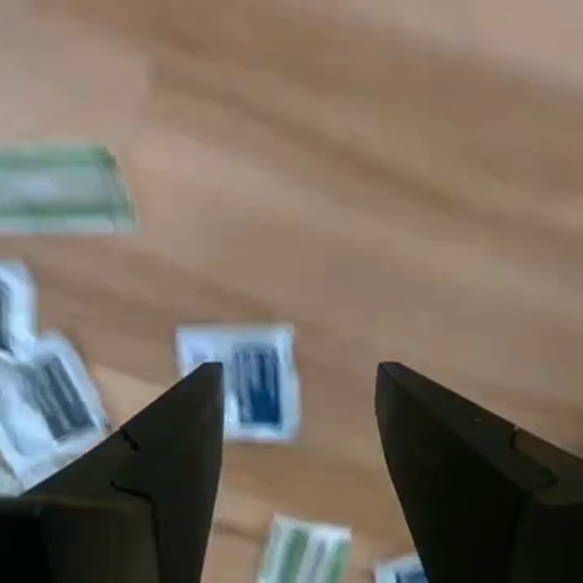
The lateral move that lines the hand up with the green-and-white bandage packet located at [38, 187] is 10 cm to the left.
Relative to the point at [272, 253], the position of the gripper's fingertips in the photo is lower.
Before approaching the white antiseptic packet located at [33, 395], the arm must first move 11 cm to the left and 7 cm down.
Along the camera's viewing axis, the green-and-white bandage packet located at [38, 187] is 21 cm out.
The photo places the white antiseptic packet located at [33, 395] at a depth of 23 cm.
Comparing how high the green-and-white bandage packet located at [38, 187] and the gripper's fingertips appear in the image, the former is higher.
